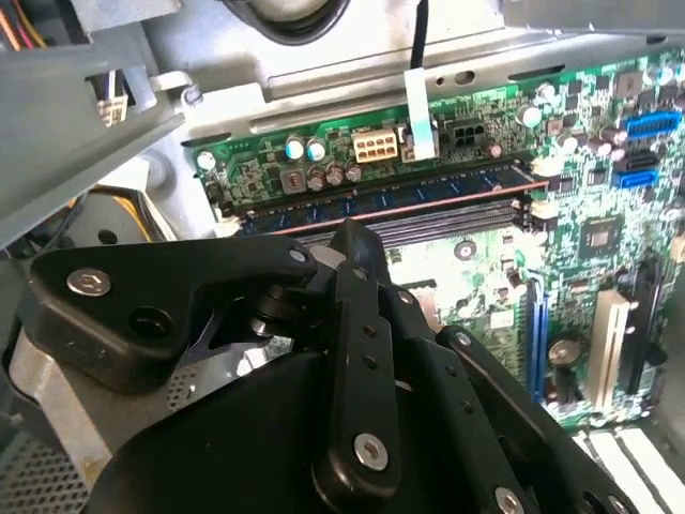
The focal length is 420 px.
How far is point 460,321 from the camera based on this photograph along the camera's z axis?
24.8 centimetres

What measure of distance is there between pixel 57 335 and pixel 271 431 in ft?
0.12

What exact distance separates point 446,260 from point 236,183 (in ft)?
0.38

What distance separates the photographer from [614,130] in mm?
190

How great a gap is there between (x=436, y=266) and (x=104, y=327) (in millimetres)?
188

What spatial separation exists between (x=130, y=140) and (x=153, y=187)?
0.248 feet

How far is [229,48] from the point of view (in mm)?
188

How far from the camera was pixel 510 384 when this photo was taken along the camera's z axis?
0.340 ft

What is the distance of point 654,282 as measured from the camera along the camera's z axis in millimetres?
229

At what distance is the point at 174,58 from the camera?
188mm

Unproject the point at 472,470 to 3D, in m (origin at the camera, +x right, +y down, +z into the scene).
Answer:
(0.021, 0.034, 0.066)

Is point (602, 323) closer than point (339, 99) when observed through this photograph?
No

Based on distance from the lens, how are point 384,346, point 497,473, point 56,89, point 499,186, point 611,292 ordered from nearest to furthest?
point 497,473, point 384,346, point 56,89, point 499,186, point 611,292

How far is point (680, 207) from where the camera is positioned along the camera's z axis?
214mm

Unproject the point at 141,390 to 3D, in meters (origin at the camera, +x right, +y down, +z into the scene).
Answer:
(-0.032, 0.021, 0.067)

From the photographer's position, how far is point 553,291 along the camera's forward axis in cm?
24.0

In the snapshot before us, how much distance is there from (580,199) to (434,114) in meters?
0.09

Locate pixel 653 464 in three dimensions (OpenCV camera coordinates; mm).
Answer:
(203, 135, 273)

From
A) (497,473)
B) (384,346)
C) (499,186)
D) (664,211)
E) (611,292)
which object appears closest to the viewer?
(497,473)

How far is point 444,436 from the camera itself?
0.07 meters

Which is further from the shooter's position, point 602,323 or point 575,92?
point 602,323

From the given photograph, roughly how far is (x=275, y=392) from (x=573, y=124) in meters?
0.19

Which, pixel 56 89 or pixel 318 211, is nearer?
pixel 56 89
